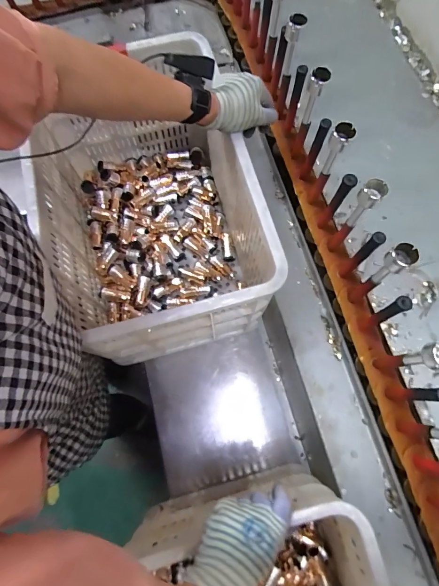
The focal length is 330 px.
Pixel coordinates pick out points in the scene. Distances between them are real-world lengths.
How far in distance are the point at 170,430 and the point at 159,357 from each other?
0.162 m

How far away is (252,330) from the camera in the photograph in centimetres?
75.5

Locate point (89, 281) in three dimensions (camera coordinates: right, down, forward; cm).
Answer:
(-26.5, -2.3, 68.0)

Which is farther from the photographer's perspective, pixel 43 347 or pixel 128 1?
pixel 128 1

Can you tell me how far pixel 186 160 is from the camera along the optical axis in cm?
85.1

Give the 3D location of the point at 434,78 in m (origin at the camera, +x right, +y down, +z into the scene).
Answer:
(0.474, -0.474, 0.738)

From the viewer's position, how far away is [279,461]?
695mm

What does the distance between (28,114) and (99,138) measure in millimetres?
496

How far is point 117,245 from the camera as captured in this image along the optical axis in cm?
75.1

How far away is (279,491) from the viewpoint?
1.402 ft

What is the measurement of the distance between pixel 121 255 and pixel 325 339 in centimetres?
46.5

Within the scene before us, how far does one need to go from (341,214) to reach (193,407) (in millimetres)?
514

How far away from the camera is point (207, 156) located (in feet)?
2.909

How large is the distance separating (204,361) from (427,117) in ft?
2.361

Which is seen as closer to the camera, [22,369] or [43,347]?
[22,369]

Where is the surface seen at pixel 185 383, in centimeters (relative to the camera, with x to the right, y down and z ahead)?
(-7.7, 20.4, 75.9)

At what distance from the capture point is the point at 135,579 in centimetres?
20.9

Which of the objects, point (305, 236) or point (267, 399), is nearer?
point (305, 236)

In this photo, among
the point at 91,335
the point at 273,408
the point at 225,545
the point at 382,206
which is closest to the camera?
the point at 225,545

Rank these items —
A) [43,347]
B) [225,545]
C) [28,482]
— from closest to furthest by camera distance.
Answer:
[28,482] < [43,347] < [225,545]

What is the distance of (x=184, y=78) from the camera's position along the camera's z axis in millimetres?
485

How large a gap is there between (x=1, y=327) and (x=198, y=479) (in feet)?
1.944

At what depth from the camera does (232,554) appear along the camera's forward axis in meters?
0.371
